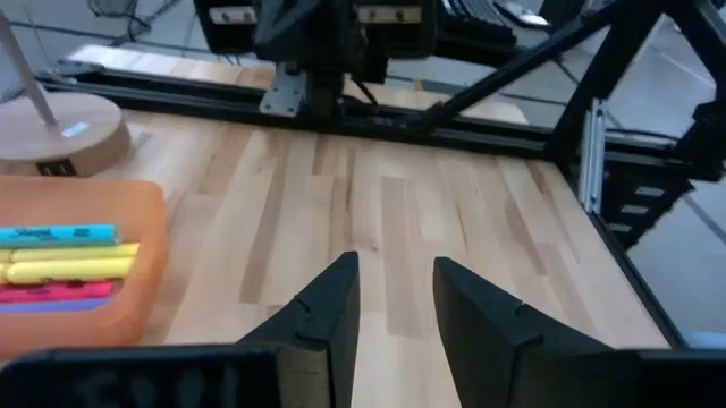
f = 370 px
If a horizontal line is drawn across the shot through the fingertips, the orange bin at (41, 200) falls above it.
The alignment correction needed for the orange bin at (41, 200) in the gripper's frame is 30.4 cm left and 5.0 cm down.
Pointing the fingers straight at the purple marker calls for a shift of 20.2 cm left and 9.2 cm down.
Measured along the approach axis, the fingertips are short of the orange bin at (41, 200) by 21.2 cm.
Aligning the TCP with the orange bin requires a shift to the left.
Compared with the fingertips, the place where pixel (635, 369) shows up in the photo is lower.
